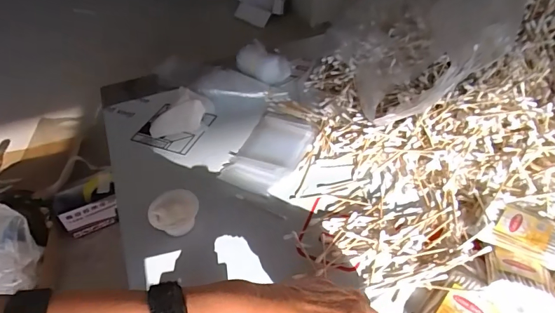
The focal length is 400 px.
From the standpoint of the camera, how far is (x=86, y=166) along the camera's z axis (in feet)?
3.442

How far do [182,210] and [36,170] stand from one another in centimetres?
89.9

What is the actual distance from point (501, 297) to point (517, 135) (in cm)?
20.8

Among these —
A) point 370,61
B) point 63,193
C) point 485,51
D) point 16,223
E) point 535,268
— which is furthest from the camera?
point 63,193

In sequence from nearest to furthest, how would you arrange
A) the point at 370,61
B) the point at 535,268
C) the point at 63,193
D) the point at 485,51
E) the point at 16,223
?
the point at 535,268 → the point at 485,51 → the point at 370,61 → the point at 16,223 → the point at 63,193

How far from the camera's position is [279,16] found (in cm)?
171.3

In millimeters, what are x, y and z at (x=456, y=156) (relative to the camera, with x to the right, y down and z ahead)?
(213, 0, 470)

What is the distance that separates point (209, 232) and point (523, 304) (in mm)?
317

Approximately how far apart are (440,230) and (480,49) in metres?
0.211

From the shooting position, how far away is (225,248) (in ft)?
1.422

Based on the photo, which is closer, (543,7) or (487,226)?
(487,226)

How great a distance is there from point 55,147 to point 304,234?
1.083 meters

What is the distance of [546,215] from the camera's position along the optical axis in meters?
0.413

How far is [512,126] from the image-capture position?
474 millimetres

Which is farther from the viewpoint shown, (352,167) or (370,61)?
(370,61)

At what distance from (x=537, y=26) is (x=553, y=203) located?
0.964 ft

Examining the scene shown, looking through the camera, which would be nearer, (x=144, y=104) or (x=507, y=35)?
(x=507, y=35)

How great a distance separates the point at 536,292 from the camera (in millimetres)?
351

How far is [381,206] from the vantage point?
0.448 meters

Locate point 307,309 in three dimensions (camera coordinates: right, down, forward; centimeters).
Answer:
(2.2, 11.0, 28.4)

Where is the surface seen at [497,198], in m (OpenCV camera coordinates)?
(0.234, 0.045, 0.421)

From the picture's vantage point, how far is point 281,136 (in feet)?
1.768

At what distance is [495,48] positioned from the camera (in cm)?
45.4
